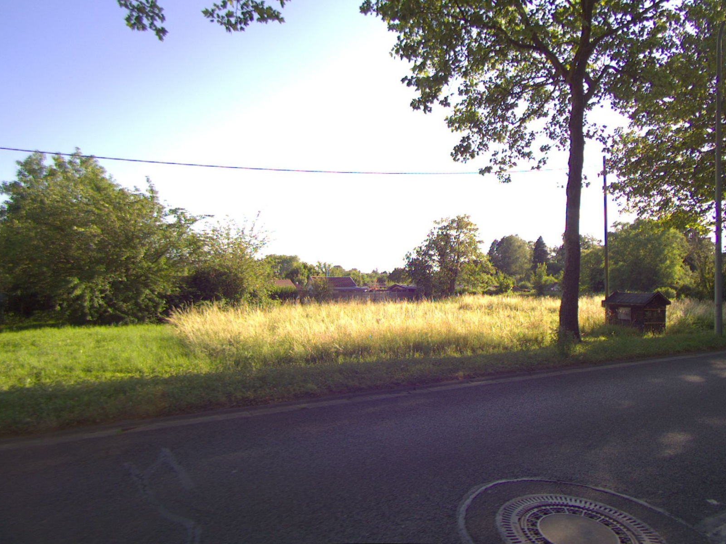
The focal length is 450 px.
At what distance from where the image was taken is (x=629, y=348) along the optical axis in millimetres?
8691

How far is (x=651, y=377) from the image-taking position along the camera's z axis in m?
6.67

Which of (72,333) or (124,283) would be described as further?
(124,283)

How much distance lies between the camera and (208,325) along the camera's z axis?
16.8 meters

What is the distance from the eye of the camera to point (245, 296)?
3374 centimetres

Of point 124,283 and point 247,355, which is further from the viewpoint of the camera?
point 124,283

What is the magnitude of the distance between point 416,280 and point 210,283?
28.8 metres

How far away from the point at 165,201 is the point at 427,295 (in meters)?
33.2

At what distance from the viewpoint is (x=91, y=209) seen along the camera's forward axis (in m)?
25.8

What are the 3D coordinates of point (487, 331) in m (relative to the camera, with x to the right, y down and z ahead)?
(5.09, 2.34, 18.05)

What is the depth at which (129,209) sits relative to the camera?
27040mm

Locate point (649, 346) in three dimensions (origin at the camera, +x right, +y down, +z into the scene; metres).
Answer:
(6.08, 1.51, 9.17)

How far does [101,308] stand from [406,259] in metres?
34.2

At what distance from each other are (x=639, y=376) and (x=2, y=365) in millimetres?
15530

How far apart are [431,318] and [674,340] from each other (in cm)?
886

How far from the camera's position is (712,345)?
995 centimetres

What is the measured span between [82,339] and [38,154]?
79.2ft

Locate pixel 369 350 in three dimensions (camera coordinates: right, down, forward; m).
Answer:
(0.24, 2.61, 15.38)

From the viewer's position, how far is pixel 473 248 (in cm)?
5885

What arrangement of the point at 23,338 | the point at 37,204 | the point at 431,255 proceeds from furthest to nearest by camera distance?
the point at 431,255, the point at 37,204, the point at 23,338

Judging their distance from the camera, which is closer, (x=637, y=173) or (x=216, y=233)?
(x=637, y=173)

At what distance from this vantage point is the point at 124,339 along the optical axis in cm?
1608

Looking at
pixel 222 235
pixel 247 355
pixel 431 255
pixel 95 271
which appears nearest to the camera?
pixel 247 355
